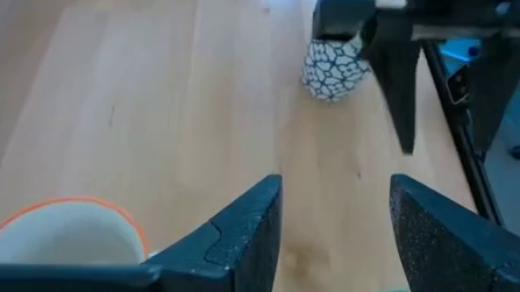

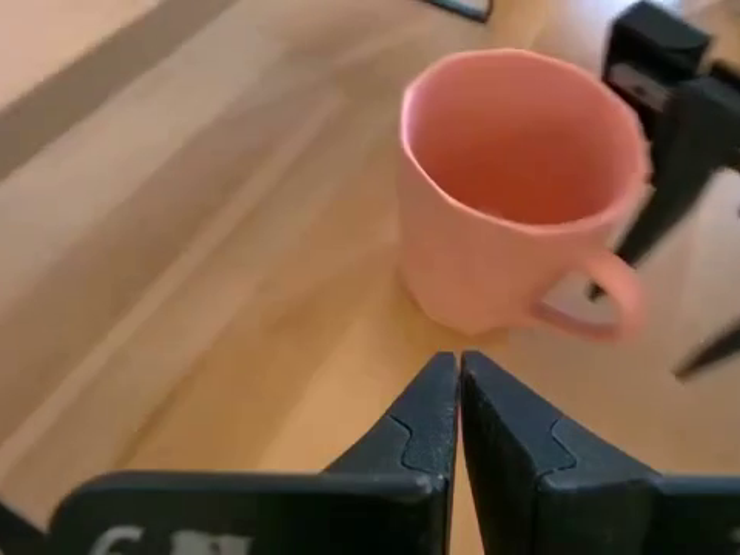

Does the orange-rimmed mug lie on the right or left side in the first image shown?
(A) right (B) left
B
